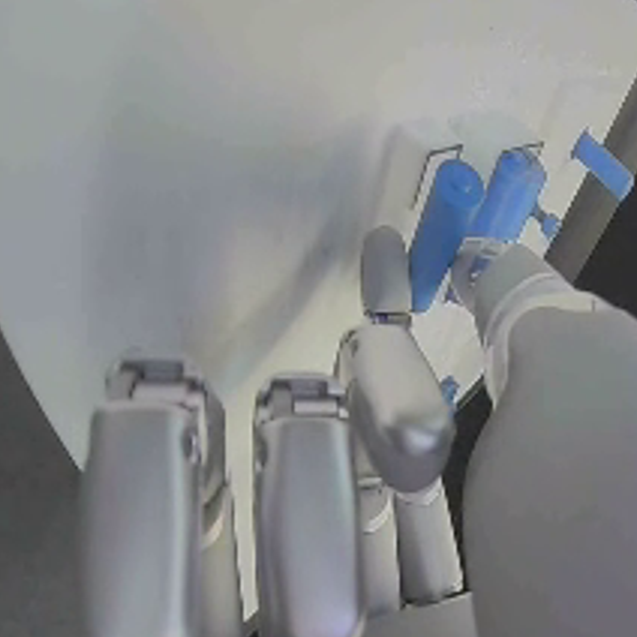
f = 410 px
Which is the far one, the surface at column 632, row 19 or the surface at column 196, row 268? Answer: surface at column 632, row 19
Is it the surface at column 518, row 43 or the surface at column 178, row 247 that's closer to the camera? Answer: surface at column 178, row 247
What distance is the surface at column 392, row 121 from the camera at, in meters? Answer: 0.120
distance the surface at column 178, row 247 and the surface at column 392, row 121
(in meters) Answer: 0.068
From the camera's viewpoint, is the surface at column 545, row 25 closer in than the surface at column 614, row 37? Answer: yes
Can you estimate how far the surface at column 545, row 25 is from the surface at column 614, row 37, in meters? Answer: 0.096
